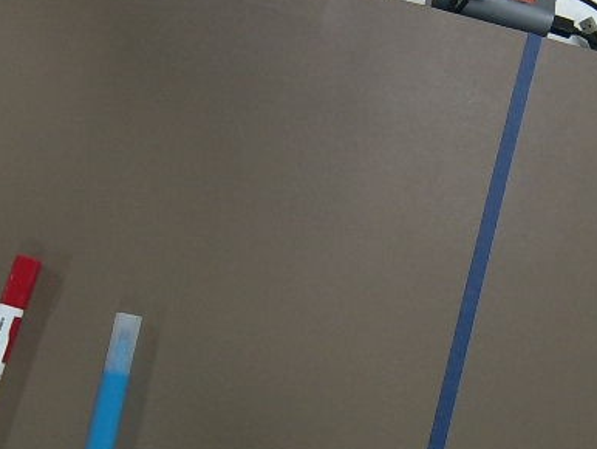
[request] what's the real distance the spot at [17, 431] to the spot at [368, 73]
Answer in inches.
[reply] I'd say 12.3 inches.
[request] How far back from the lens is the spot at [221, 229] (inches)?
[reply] The camera is 17.7 inches from the spot at [221, 229].
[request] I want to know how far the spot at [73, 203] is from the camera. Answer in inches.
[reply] About 17.7 inches.
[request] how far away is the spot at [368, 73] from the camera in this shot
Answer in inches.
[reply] 18.6 inches or so.
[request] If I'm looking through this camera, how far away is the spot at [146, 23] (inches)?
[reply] 18.7 inches from the camera.
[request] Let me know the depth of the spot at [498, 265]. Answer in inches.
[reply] Roughly 17.8 inches from the viewpoint.
